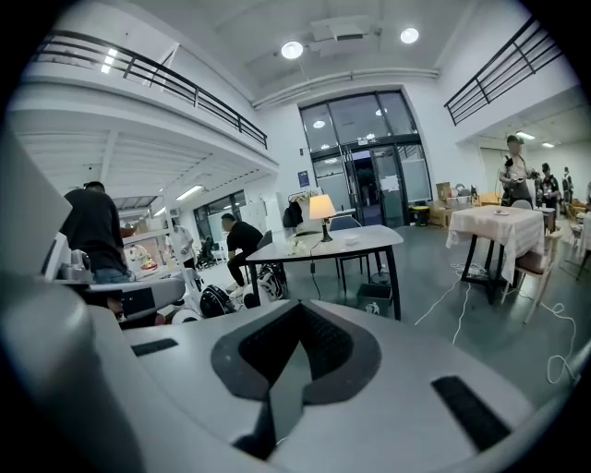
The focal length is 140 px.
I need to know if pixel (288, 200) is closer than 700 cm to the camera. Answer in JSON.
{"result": true}
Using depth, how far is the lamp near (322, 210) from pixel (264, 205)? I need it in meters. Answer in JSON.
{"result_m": 3.40}
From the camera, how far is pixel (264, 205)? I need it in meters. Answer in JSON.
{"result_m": 4.12}
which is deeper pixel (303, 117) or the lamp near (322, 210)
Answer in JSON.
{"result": "pixel (303, 117)"}
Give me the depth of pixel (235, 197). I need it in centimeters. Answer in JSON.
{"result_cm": 508}
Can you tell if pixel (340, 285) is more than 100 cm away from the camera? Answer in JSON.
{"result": true}
